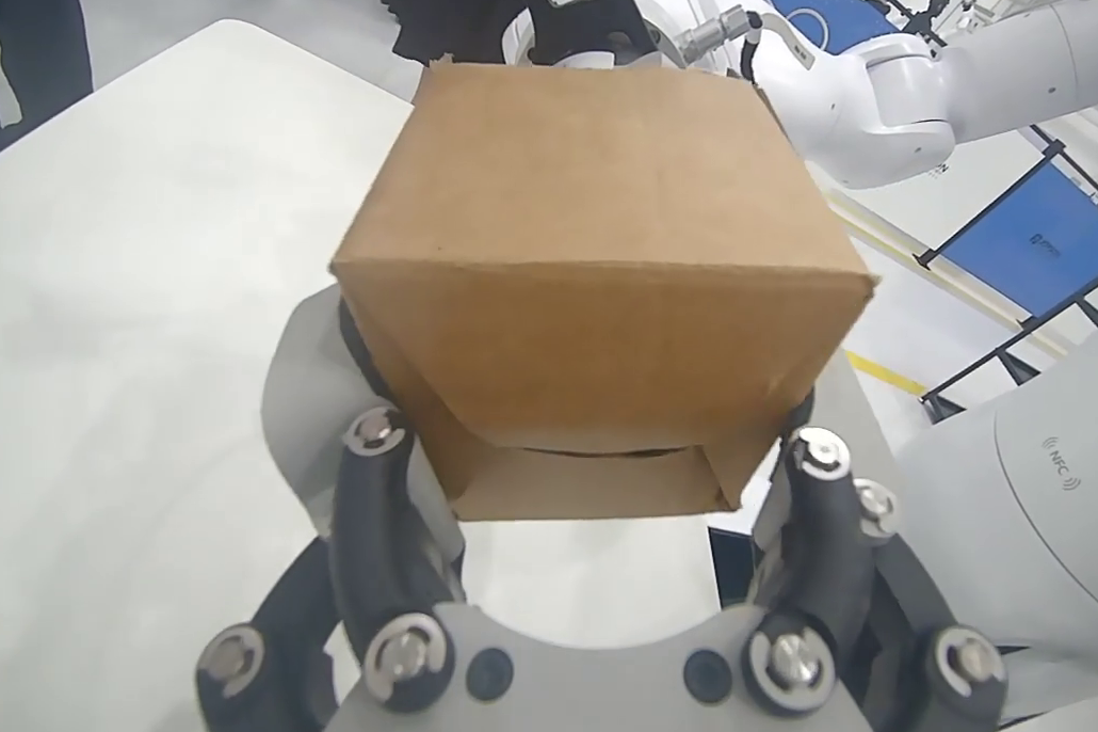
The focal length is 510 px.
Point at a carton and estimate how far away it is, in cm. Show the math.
Pixel: (592, 202)
Edge pixels: (341, 292), (873, 292)
Size in the image = 873 - 341 = 532 px
True size: about 7.7 cm
Distance from the camera = focal length * true size / size in the image = 510 * 7.7 / 532 = 7.4 cm
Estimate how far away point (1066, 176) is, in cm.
306.4
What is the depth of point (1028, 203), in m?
3.233
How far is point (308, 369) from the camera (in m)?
0.086
